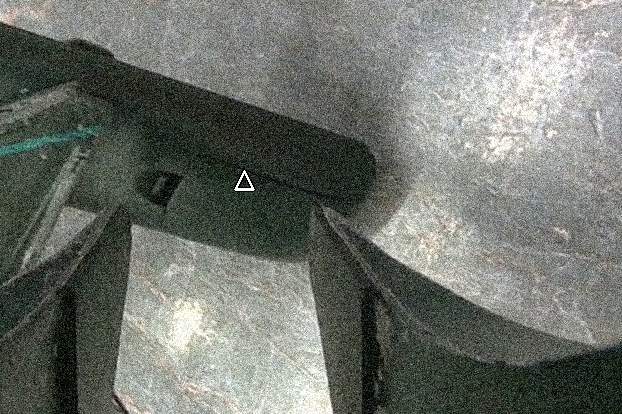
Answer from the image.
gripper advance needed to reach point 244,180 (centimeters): 2
